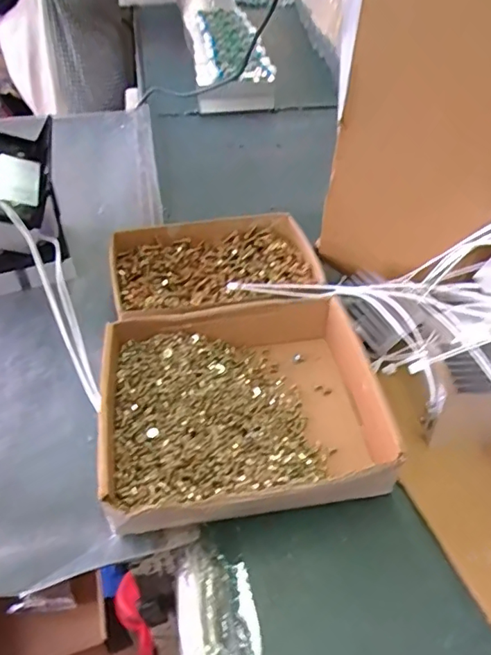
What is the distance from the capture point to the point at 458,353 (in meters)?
0.394

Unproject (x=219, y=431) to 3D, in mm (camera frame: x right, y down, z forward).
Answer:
(-20, 82, 407)

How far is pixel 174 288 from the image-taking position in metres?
0.546

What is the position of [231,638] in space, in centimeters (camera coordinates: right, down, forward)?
(-0.9, 19.8, 32.9)

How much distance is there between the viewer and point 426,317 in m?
0.465

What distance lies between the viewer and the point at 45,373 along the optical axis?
48.8 cm

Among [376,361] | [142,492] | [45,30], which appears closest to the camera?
[142,492]

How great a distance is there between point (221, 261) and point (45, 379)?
0.735 ft

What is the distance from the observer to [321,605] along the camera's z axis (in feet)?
1.143

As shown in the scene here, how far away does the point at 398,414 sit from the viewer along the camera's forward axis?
43.6 centimetres

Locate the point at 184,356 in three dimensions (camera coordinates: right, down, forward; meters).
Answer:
(-0.053, 0.026, 0.454)

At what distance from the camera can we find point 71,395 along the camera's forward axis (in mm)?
460

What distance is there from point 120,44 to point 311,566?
130.8 centimetres

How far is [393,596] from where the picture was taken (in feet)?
1.159

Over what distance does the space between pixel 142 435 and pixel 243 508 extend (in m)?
0.099

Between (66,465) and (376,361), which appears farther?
(376,361)

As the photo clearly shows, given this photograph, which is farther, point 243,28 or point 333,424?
point 243,28

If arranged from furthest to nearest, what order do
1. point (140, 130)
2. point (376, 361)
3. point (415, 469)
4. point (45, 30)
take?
1. point (45, 30)
2. point (140, 130)
3. point (376, 361)
4. point (415, 469)

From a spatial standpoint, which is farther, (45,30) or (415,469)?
(45,30)

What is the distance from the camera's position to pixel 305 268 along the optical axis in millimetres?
548

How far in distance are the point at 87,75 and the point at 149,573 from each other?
1148 millimetres

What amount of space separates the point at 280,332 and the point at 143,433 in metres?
0.165

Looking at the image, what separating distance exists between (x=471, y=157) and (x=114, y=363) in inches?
14.88
